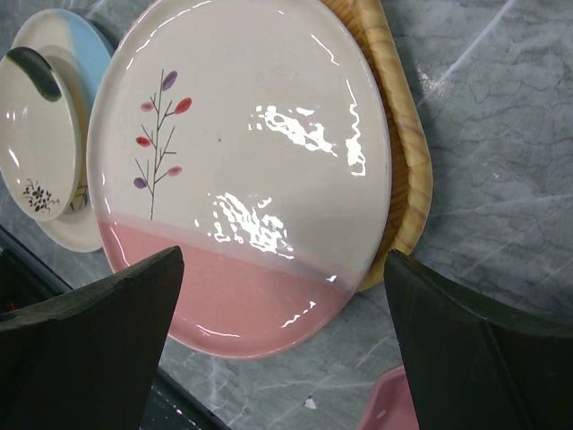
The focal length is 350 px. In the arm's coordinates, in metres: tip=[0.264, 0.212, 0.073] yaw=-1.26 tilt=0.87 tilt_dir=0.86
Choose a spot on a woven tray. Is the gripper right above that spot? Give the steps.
Woven tray: at (363, 17)
Going straight down, the gripper lands at: (313, 242)
Offset right in the image ≈ 0.019 m
Offset up in the image ≈ 0.102 m
Image right, in the arm's axes = (cos(yaw), sin(yaw)) = (cos(-1.26), sin(-1.26)) = (0.306, -0.952)
Image up, in the arm's axes = (-sin(yaw), cos(yaw)) = (0.952, 0.306)
Move = offset right · image right + offset up · image up = 0.019 · (0.306, -0.952) + 0.102 · (0.952, 0.306) = (0.103, 0.013) m
New position = tip + move = (0.264, 0.212) + (0.103, 0.013) = (0.367, 0.225) m
Length of the move = √(0.103² + 0.013²) = 0.104 m
Lined up (within 0.02 m)? 0.104 ≥ 0.02, so no
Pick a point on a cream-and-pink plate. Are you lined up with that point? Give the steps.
Cream-and-pink plate: at (239, 142)
Going straight down, the gripper lands at: (313, 242)
Offset right in the image ≈ -0.046 m
Offset up in the image ≈ 0.049 m
Image right, in the arm's axes = (cos(yaw), sin(yaw)) = (cos(-1.26), sin(-1.26)) = (0.306, -0.952)
Image up, in the arm's axes = (-sin(yaw), cos(yaw)) = (0.952, 0.306)
Move = offset right · image right + offset up · image up = -0.046 · (0.306, -0.952) + 0.049 · (0.952, 0.306) = (0.033, 0.059) m
New position = tip + move = (0.264, 0.212) + (0.033, 0.059) = (0.297, 0.271) m
Length of the move = √(0.033² + 0.059²) = 0.068 m
Lined up (within 0.02 m)? 0.068 ≥ 0.02, so no
